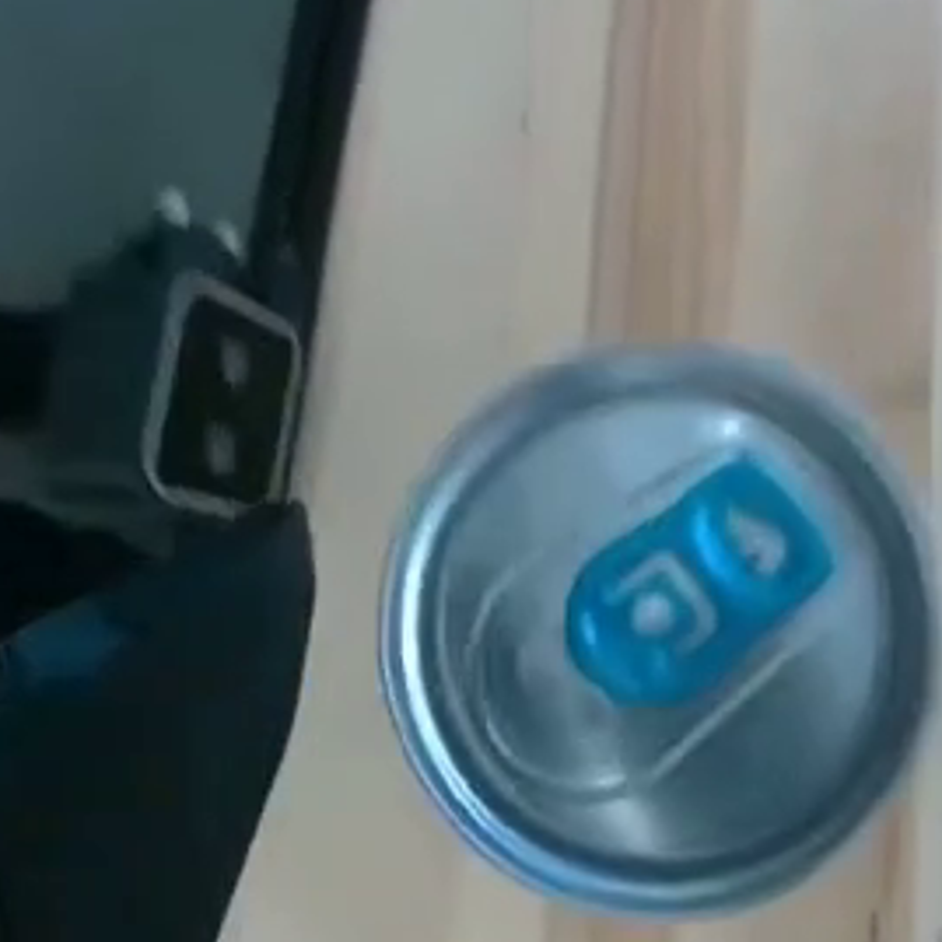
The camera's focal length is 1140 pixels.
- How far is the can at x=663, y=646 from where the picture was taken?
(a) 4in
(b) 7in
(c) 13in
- a
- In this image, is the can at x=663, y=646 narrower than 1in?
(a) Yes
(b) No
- b
